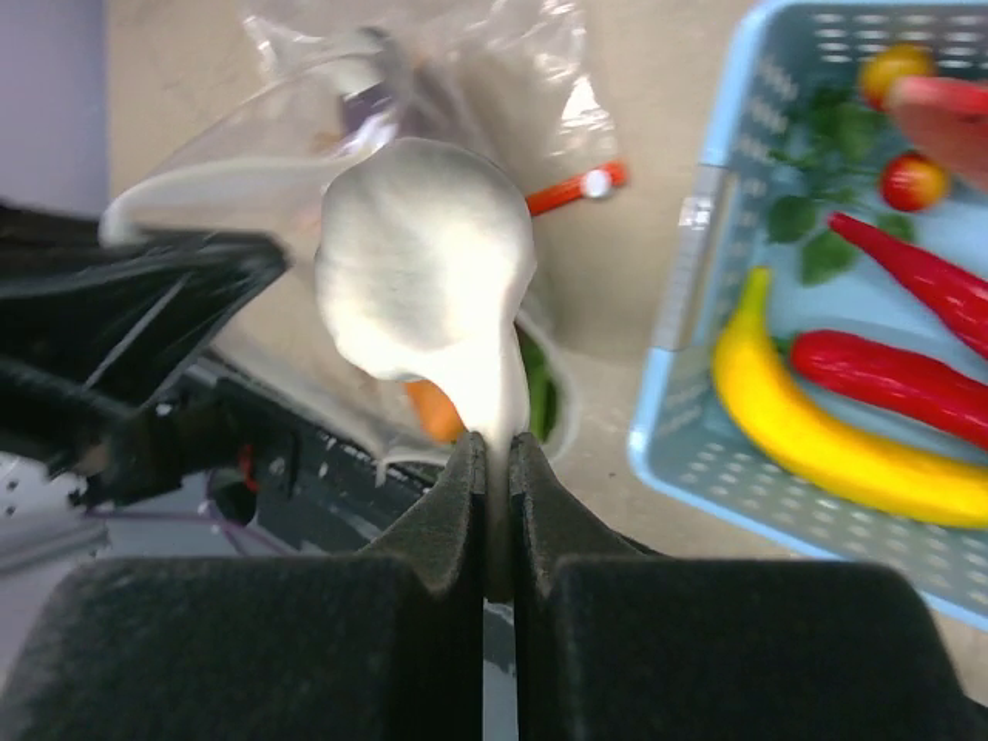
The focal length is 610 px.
**Teleop here, how wide is the green leaf at pixel column 794, row 212 so I can set the jaws?**
22 millimeters

**Guess how far the green leaf at pixel column 794, row 212 is from the lens.**
298 millimeters

